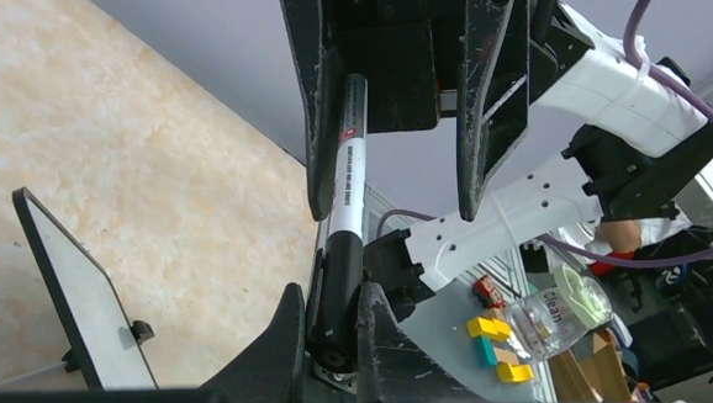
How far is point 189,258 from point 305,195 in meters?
0.26

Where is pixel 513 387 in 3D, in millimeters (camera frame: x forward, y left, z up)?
(912, -270, -321)

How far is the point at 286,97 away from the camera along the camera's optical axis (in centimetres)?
82.4

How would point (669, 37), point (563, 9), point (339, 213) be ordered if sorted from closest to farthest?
point (339, 213)
point (563, 9)
point (669, 37)

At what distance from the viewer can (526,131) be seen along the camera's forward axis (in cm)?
23.5

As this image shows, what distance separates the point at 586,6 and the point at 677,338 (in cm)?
390.8

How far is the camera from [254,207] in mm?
691

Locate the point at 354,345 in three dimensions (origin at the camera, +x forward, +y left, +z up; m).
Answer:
(0.131, 0.001, -0.036)

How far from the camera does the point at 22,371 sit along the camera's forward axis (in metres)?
0.38

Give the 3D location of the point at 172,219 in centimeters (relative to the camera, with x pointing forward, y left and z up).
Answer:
(57.5, 20.2, -2.0)

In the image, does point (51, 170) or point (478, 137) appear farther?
point (51, 170)

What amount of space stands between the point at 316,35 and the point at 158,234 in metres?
0.40

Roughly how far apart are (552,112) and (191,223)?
55.4 centimetres

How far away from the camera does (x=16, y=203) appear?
0.26 meters

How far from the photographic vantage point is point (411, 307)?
1.924ft

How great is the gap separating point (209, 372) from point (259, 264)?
22.11 inches

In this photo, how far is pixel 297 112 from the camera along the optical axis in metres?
0.84

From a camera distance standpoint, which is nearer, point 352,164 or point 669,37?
point 352,164

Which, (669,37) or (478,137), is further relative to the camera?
(669,37)

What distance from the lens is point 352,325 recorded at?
0.443 ft

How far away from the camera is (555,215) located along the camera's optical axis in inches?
21.25

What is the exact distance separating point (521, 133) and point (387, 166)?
67.7 centimetres

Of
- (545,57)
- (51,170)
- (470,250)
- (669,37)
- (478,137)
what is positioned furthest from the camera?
(669,37)
